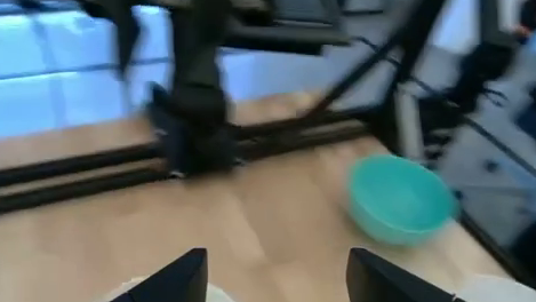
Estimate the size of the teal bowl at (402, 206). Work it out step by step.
Physical size ≈ 15.1 cm
Edge pixels: (350, 200), (455, 200)
Apparent size = 455 - 350 = 105 px
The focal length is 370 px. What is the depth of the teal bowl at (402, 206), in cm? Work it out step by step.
Depth = focal length × physical size / apparent size = 370 × 15.1 / 105 = 53.2 cm
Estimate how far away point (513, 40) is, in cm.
68.0
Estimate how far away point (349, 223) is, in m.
0.573
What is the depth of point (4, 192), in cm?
54.4
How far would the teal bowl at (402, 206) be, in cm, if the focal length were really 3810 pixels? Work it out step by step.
Depth = focal length × physical size / apparent size = 3810 × 15.1 / 105 = 547.9 cm
